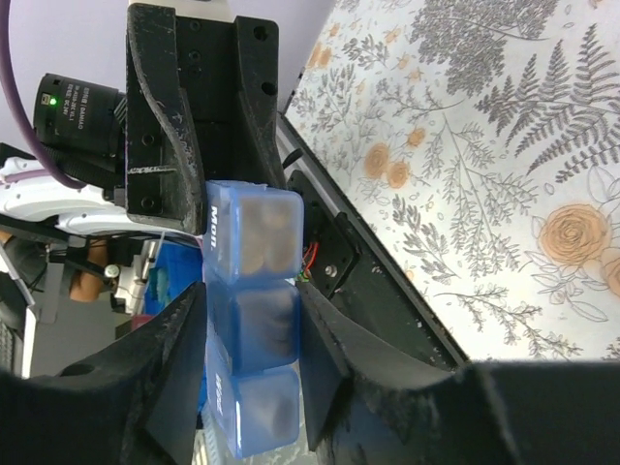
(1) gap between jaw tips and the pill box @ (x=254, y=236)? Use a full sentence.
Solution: From the fingertips, the distance to the pill box @ (x=254, y=236) comes to 4 cm.
